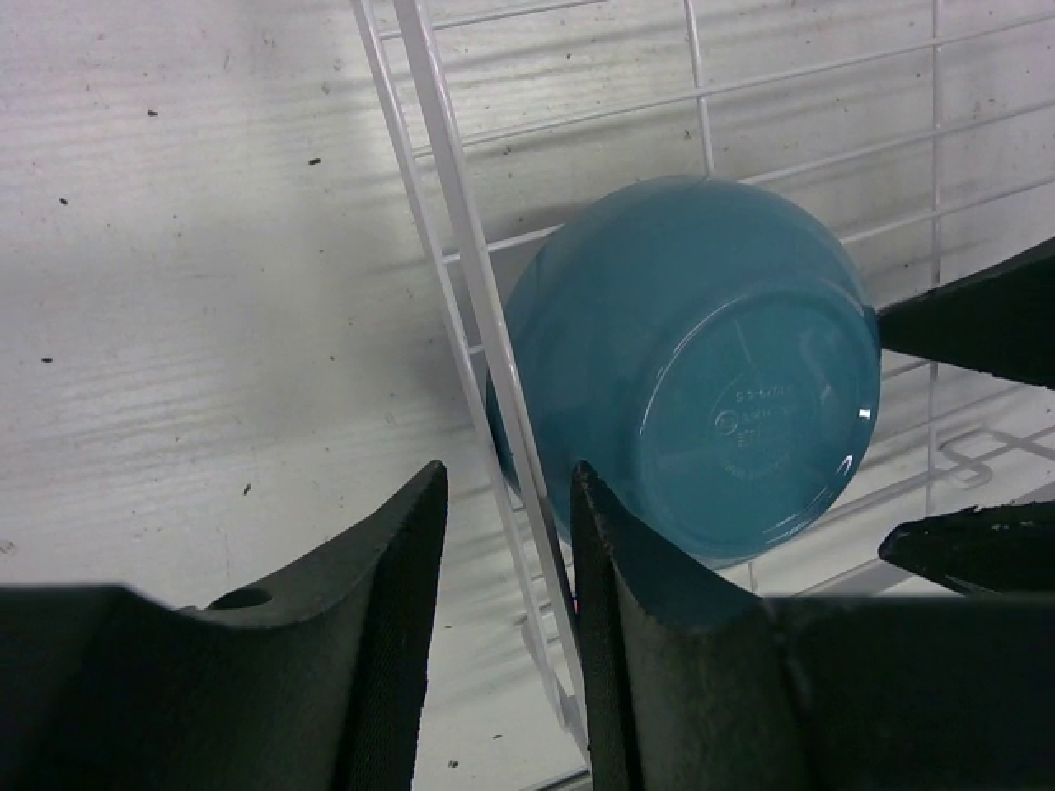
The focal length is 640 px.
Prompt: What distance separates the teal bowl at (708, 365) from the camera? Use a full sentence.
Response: The teal bowl at (708, 365) is at a depth of 14.7 centimeters.

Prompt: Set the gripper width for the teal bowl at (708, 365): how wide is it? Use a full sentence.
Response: The real width of the teal bowl at (708, 365) is roughly 9.1 centimeters.

